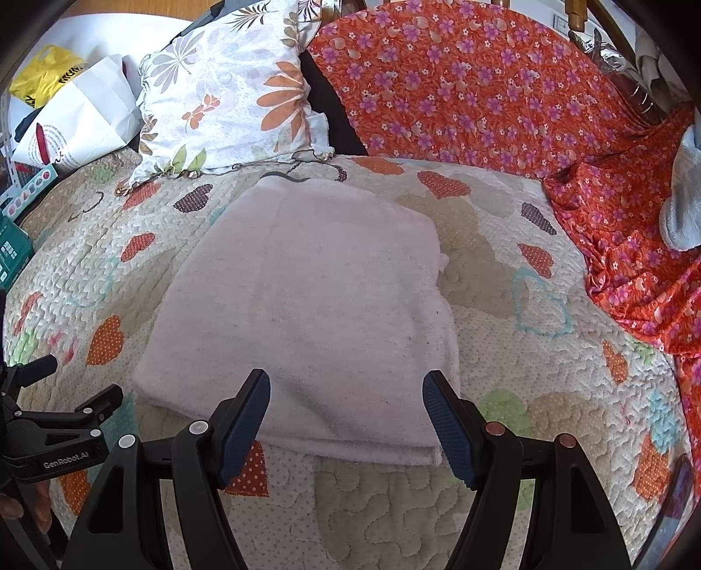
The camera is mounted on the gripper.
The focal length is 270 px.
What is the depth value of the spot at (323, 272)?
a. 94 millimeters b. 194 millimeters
b
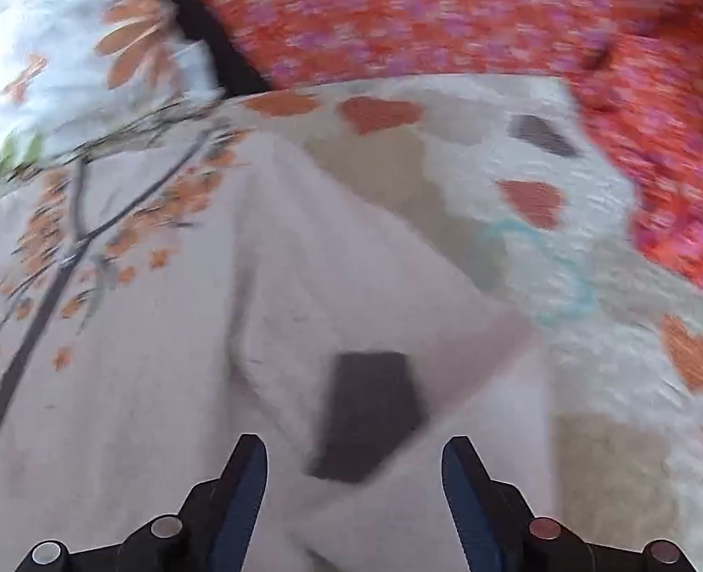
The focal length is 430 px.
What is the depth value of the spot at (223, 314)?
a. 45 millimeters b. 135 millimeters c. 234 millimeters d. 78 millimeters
c
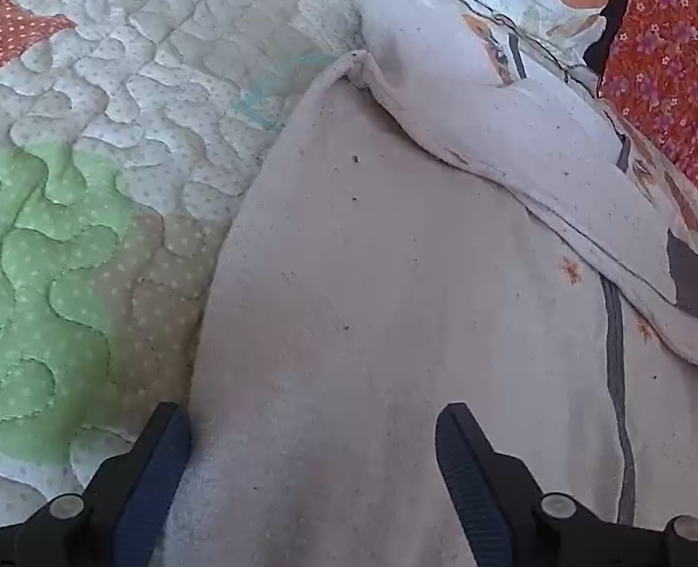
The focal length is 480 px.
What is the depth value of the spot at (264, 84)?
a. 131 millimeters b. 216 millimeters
b
